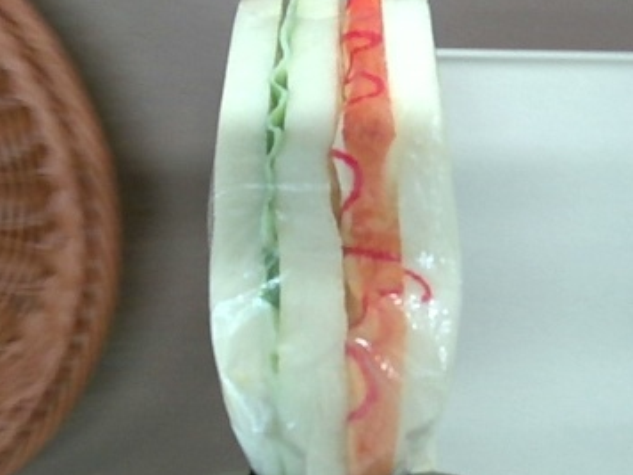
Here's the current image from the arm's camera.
Prompt: Which sits closer to the camera, the spot at [335, 372] or the spot at [32, 86], in this frame? Format: JSON
Response: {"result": "spot at [335, 372]"}

Prompt: Distance from camera: which is greater, the spot at [594, 461] or the spot at [427, 116]? Format: JSON
Response: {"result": "spot at [594, 461]"}

Prompt: Please determine whether the spot at [96, 70] is closer to the camera than the sandwich at [333, 248]. Format: JSON
Response: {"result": false}

Prompt: Tell me if the spot at [454, 344] is beyond 8.3cm from the camera. Format: JSON
Response: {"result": true}

Prompt: Let me know the depth of the spot at [315, 255]. Answer in centimeters. Format: JSON
Response: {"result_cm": 12.9}

